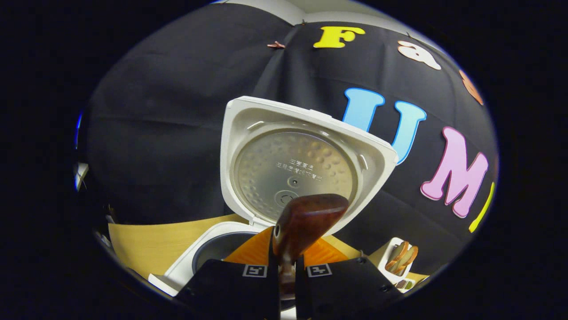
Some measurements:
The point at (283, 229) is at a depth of 7 centimetres.
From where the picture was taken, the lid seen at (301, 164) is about 18 centimetres away.
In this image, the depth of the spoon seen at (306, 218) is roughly 6 centimetres.
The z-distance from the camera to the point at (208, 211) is 80 centimetres.
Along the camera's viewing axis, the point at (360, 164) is 16 centimetres out.
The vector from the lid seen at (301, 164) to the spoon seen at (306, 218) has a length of 12 centimetres.
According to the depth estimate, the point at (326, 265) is 6 centimetres from the camera.
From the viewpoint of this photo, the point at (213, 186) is 81 centimetres away.
